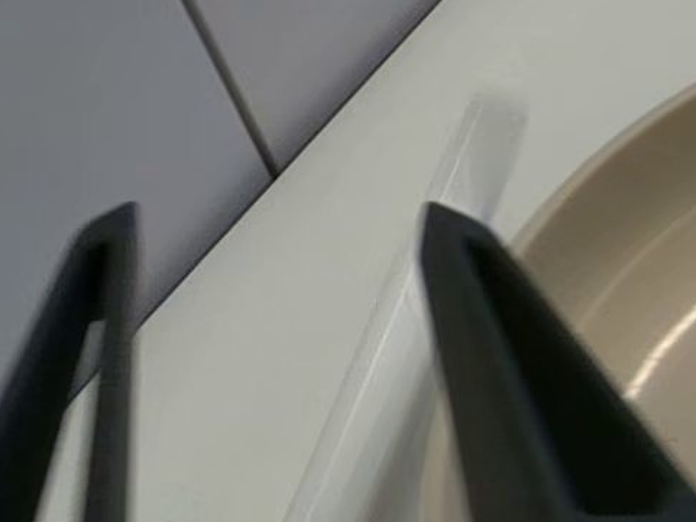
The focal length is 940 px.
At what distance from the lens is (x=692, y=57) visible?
268 mm

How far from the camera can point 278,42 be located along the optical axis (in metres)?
0.282

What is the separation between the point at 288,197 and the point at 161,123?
4.7 centimetres

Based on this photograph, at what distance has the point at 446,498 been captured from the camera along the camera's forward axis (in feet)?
0.557

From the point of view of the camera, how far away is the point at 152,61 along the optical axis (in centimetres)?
25.0

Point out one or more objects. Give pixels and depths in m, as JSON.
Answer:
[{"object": "marker", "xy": [358, 424], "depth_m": 0.225}]

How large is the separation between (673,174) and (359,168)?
0.097m

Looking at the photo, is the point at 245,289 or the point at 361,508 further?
the point at 245,289

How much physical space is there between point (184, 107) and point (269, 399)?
87 mm

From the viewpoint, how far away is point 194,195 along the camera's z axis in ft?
0.902

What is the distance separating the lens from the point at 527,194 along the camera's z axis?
0.254 metres

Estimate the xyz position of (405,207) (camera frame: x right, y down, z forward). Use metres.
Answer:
(0.015, -0.015, 0.266)

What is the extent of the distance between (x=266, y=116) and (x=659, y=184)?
122mm

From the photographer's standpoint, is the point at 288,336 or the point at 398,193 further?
the point at 398,193

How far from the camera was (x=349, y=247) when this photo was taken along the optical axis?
26.3 centimetres

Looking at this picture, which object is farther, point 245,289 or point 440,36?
point 440,36

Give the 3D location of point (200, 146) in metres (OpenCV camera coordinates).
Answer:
(-0.044, -0.033, 0.271)

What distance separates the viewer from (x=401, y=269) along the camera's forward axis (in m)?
0.251
